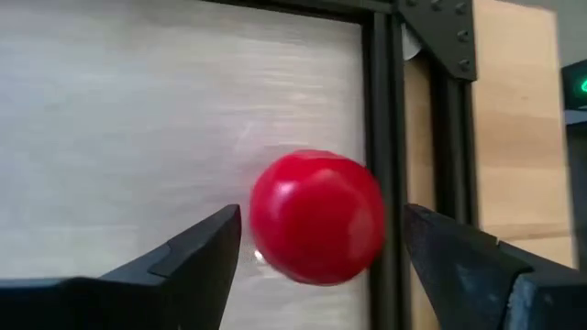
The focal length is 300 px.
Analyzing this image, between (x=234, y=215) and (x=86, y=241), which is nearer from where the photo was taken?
(x=234, y=215)

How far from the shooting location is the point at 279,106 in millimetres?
189

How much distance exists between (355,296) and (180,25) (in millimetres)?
200

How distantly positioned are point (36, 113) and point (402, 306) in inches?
9.28

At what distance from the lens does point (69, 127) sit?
0.517ft

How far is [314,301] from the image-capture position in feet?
0.60

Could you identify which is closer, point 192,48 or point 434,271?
point 434,271

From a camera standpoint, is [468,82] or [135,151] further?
[468,82]

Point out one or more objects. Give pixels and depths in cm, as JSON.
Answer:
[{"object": "black frame rail", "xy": [382, 137], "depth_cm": 19.3}, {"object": "red tomato", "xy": [317, 217], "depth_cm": 13.0}]

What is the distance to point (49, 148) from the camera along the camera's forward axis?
0.507ft

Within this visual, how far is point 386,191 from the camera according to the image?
19.0 centimetres

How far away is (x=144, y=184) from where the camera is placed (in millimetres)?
165

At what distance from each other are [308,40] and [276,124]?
62 mm

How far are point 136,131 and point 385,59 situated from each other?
0.16m

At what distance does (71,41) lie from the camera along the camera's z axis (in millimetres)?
162

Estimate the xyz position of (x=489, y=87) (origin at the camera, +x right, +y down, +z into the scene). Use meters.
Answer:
(0.153, -0.063, 0.236)

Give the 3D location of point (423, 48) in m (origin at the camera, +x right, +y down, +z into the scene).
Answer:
(0.088, -0.083, 0.208)

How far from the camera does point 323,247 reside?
130mm
